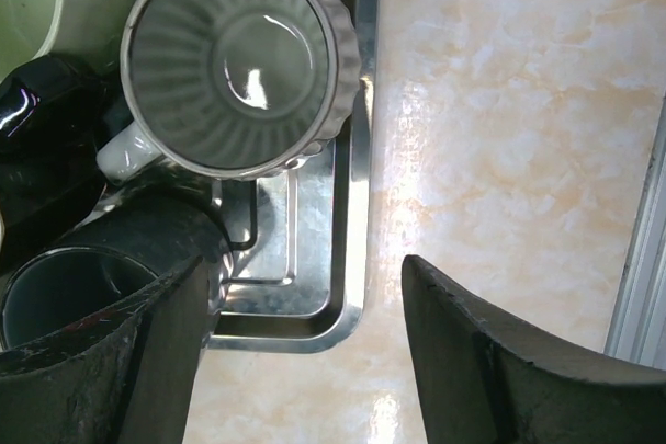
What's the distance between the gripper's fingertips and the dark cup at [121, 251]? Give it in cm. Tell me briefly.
The gap is 9.2 centimeters.
